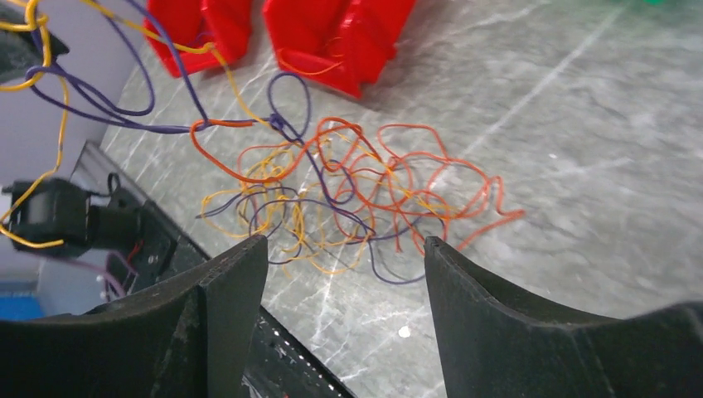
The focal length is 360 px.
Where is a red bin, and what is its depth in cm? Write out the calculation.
Position in the image: (326, 45)
Endpoints: (273, 48), (395, 48)
Apparent span = 395 - 273 = 122 px
True span: about 12.9 cm
Depth = focal length * true span / apparent span = 360 * 12.9 / 122 = 38.1 cm
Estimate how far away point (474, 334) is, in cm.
8.2
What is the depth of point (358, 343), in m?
0.320
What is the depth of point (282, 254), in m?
0.387
